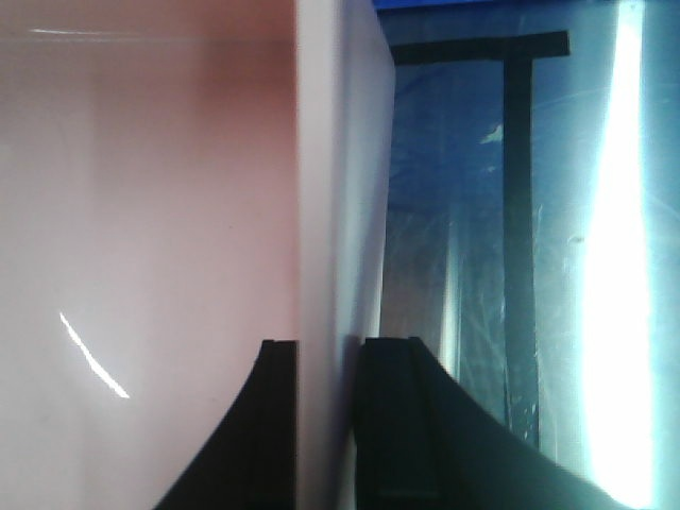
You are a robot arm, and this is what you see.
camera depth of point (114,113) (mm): 205
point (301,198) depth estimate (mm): 74
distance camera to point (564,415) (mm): 263
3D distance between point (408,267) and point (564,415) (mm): 109
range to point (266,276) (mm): 196
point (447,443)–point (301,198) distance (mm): 40
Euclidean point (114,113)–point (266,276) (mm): 88
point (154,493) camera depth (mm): 193
